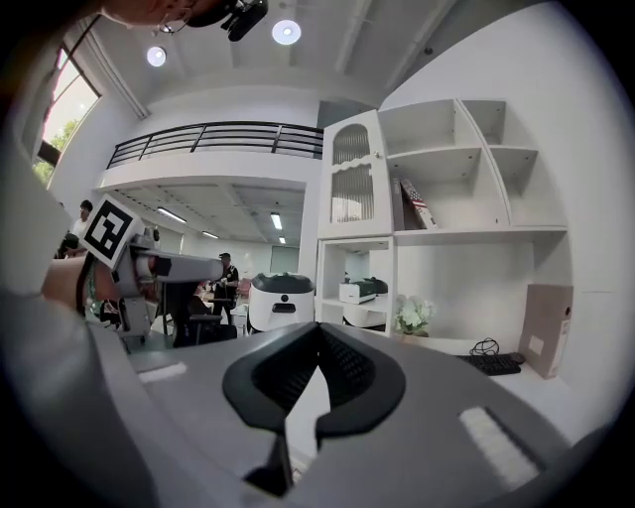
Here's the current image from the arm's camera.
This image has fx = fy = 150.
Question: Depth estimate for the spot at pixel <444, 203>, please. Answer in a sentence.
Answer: It's 56.8 cm away.

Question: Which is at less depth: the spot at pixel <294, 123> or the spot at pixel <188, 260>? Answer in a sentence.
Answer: I'd say the spot at pixel <188, 260>.

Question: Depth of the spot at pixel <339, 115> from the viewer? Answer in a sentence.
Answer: I'd say 279.6 cm.

